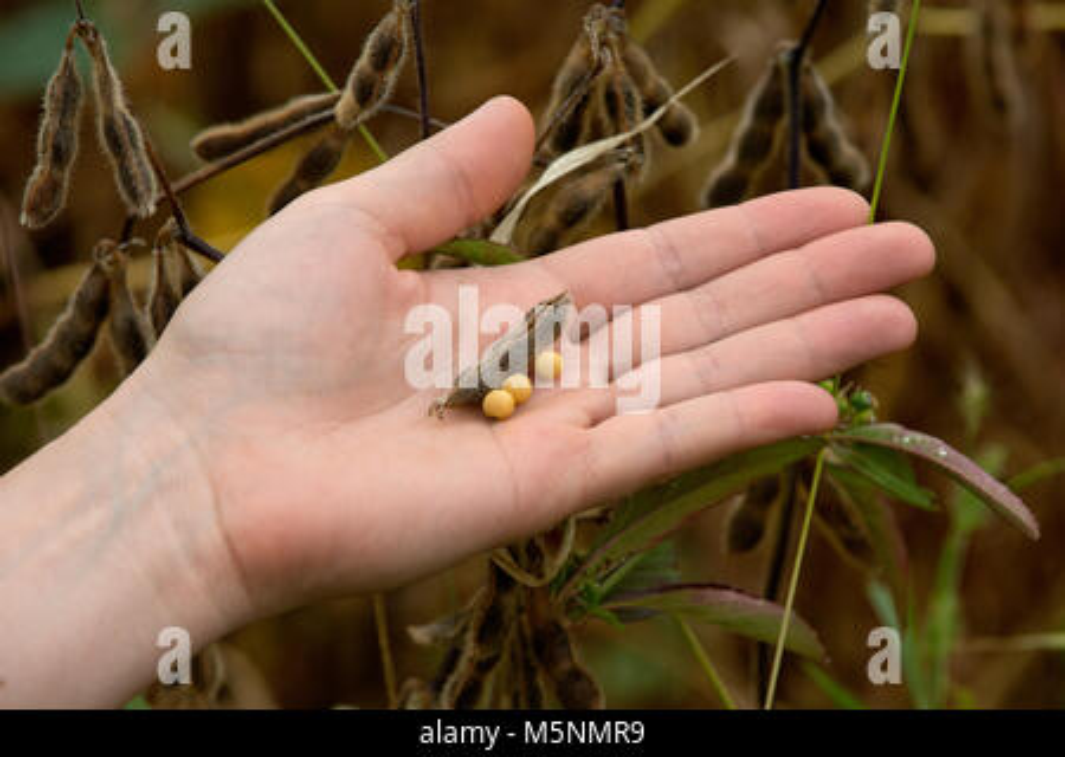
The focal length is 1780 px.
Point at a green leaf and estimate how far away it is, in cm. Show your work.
Location: (689, 497)
Edges: (578, 571), (820, 438)
Apparent size = √((820 − 578)² + (571 − 438)²) = 276 px
Physical size ≈ 6.6 cm
Distance = focal length × physical size ÷ apparent size = 1780 × 6.6 ÷ 276 = 42.6 cm
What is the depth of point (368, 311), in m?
0.451
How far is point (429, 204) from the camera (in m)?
0.448
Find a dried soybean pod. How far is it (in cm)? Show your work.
Location: (55, 145)
Edges: (39, 228), (72, 31)
Apparent size = √((72 − 39)² + (228 − 31)²) = 200 px
Physical size ≈ 4.9 cm
Distance = focal length × physical size ÷ apparent size = 1780 × 4.9 ÷ 200 = 43.6 cm
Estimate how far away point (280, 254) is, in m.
0.443
